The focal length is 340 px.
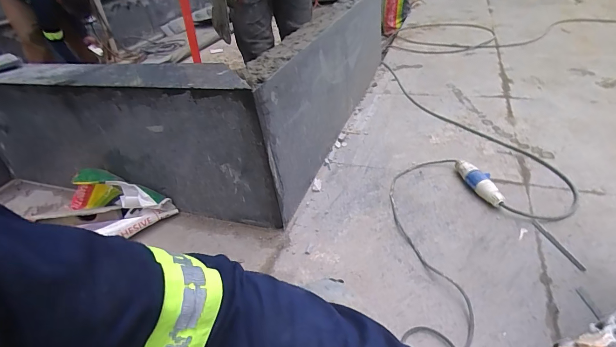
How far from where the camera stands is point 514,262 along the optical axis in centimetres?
76.3

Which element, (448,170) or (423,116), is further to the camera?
(423,116)

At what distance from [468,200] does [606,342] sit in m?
0.732

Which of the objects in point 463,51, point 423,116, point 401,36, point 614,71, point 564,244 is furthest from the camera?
point 401,36

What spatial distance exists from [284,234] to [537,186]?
2.392 feet

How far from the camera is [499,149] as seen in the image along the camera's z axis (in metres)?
1.116

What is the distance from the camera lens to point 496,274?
741 mm

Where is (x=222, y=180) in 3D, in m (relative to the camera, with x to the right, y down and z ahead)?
(-0.223, 0.019, 0.885)

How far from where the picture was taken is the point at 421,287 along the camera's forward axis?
28.87 inches

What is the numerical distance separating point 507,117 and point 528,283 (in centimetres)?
78.2

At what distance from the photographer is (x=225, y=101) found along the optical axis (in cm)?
73.8

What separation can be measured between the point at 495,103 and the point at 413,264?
939 millimetres

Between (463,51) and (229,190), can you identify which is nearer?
(229,190)

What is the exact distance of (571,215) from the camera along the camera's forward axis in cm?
85.7

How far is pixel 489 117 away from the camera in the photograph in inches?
50.75

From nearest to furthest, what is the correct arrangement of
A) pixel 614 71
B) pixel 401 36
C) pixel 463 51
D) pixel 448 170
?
1. pixel 448 170
2. pixel 614 71
3. pixel 463 51
4. pixel 401 36

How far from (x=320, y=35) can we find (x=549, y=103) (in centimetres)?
100.7

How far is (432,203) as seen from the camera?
3.124ft

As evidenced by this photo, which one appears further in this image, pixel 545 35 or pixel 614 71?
pixel 545 35

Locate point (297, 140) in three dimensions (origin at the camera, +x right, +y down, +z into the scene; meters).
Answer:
(-0.028, -0.094, 0.951)

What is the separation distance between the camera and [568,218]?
0.851 m

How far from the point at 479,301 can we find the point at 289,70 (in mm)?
669

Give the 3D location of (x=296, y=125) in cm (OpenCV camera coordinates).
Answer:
(-3.1, -13.1, 92.8)
